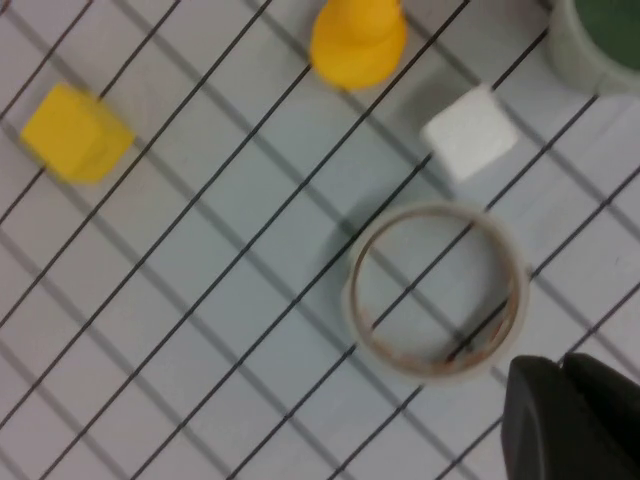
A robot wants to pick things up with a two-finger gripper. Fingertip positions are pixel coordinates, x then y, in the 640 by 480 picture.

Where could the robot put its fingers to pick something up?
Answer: [[41, 94], [143, 185]]

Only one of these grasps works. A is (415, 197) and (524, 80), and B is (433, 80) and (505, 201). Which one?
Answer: B

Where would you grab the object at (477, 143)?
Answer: [[422, 80], [515, 202]]

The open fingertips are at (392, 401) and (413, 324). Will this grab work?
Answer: Yes

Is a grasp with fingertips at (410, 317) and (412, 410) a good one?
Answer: Yes

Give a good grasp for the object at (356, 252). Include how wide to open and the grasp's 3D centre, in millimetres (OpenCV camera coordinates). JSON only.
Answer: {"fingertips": [[481, 301], [546, 315]], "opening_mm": 32, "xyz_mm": [99, 33, 317]}

